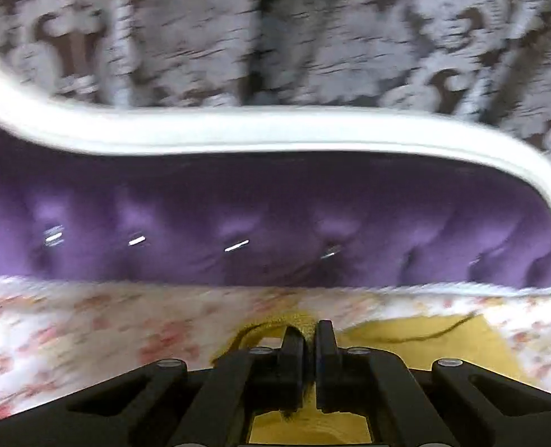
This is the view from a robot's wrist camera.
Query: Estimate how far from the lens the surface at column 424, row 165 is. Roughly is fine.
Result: 43 cm
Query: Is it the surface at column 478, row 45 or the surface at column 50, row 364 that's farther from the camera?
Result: the surface at column 478, row 45
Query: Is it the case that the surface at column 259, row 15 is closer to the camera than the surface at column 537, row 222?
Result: yes
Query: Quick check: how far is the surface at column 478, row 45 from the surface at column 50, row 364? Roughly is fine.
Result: 51 cm
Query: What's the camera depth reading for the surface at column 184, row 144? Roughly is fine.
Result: 40 cm
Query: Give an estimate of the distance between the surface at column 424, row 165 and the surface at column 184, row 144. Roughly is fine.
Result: 25 cm
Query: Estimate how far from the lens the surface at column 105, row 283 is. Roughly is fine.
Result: 40 cm
